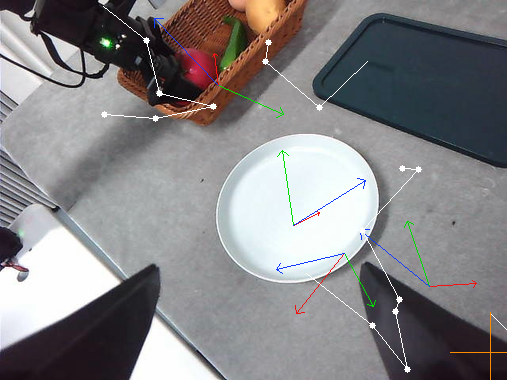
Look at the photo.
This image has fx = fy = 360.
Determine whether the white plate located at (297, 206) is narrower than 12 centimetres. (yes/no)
No.
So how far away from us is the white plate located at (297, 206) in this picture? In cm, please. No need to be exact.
Approximately 41 centimetres.
